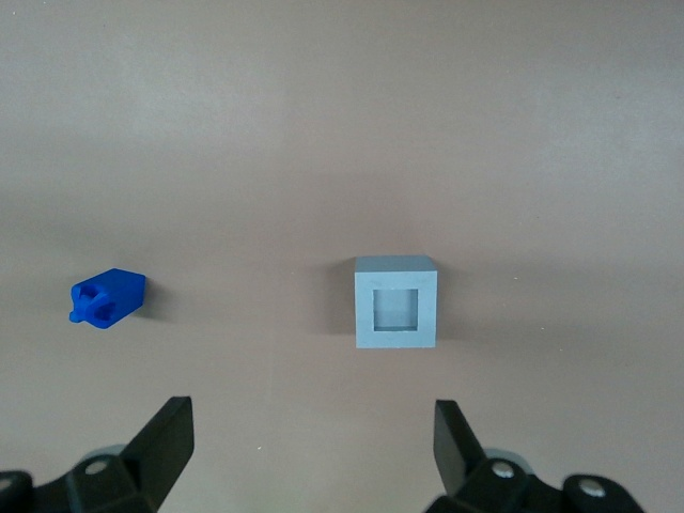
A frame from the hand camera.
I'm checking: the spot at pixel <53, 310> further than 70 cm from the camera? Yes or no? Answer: No.
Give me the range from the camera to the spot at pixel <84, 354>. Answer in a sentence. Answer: Along the camera's viewing axis, the spot at pixel <84, 354> is 57.1 cm out.
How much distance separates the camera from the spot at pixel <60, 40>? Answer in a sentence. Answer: Measured from the camera, the spot at pixel <60, 40> is 48.2 cm away.
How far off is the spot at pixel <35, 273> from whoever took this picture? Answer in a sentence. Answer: Seen from the camera, the spot at pixel <35, 273> lies at a depth of 54.7 cm.
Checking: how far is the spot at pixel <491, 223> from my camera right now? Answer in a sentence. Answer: The range from the camera to the spot at pixel <491, 223> is 51.2 cm.
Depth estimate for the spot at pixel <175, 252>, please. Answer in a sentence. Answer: The spot at pixel <175, 252> sits 53.5 cm from the camera.
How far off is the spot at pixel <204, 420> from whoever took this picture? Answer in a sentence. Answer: Measured from the camera, the spot at pixel <204, 420> is 58.8 cm away.
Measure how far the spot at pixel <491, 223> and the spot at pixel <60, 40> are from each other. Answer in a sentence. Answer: The spot at pixel <491, 223> and the spot at pixel <60, 40> are 56.2 cm apart.
